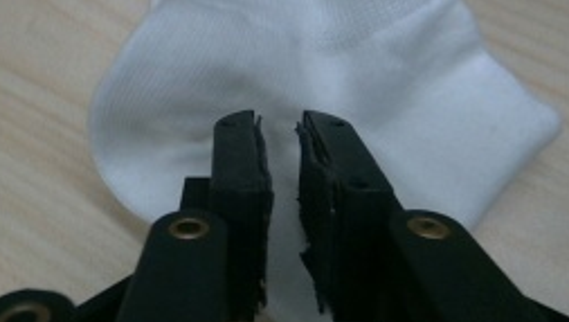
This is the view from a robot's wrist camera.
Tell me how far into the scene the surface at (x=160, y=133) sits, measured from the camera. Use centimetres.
10.8
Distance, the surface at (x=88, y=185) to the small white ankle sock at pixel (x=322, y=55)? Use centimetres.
6.6
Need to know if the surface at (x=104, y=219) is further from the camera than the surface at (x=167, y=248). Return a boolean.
true
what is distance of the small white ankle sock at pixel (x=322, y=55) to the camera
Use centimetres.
11.5
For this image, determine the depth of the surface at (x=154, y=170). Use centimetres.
10.8
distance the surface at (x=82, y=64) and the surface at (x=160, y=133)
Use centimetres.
4.1
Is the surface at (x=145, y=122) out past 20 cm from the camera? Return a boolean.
false
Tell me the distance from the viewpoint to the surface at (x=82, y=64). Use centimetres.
12.9
